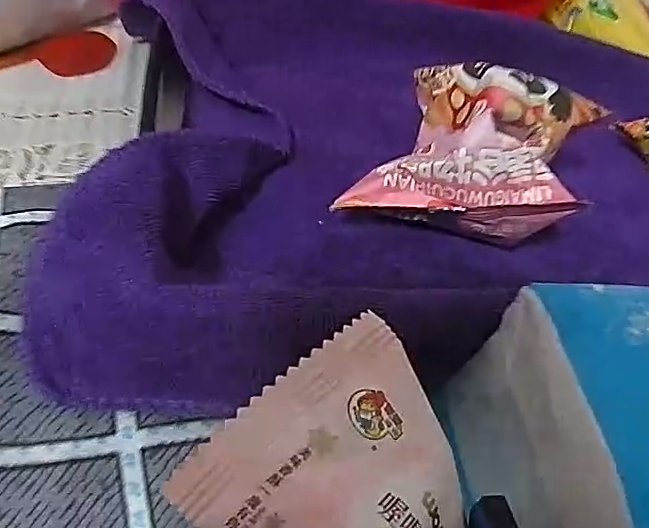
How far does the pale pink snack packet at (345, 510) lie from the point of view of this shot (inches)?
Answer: About 3.6 in
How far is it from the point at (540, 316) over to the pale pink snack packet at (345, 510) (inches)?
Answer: About 2.6 in
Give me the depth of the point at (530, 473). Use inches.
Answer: About 5.1 in
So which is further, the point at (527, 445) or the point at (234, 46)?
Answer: The point at (234, 46)
